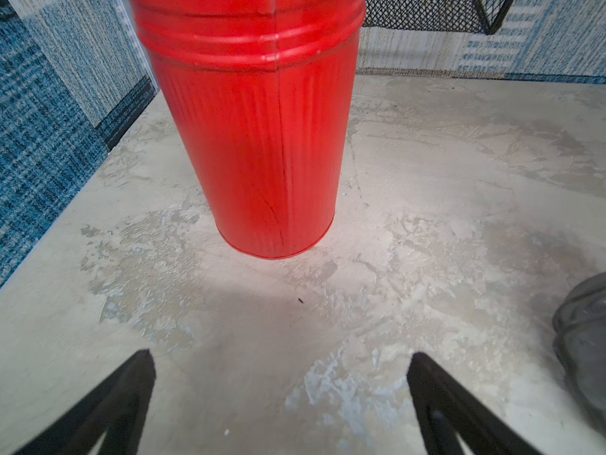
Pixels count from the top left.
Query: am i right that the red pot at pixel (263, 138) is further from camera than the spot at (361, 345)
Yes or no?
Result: no
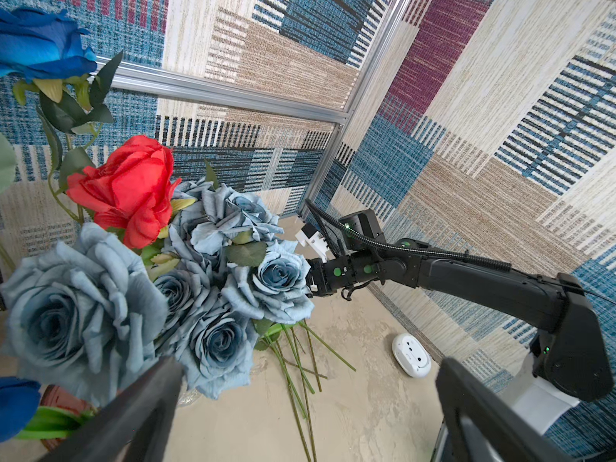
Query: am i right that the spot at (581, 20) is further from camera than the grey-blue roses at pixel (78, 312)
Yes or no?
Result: yes
